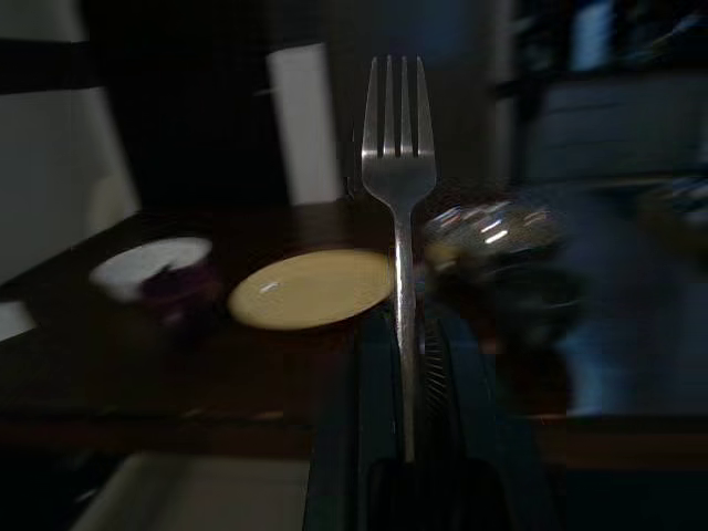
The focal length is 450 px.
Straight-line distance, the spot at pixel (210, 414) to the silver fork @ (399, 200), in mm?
roughly 336 mm
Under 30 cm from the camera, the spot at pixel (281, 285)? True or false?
false
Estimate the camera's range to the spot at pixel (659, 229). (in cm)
roughly 76.1 cm
